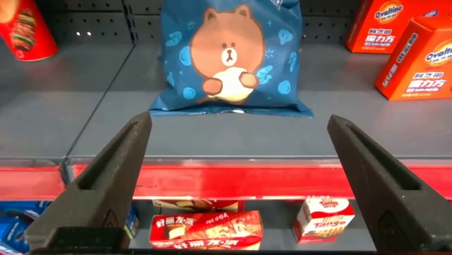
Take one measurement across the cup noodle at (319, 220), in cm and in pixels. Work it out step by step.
Real size ≈ 12.2 cm
Edges: (296, 220), (350, 220)
Apparent size = 350 - 296 = 54 px
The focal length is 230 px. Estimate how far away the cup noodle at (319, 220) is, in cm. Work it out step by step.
Depth = focal length · real size / apparent size = 230 · 12.2 / 54 = 52.0 cm
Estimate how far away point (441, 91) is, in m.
0.33
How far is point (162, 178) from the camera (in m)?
0.25
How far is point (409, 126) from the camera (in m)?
0.30
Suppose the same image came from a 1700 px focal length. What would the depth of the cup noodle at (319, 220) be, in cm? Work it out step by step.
Depth = focal length · real size / apparent size = 1700 · 12.2 / 54 = 384.1 cm
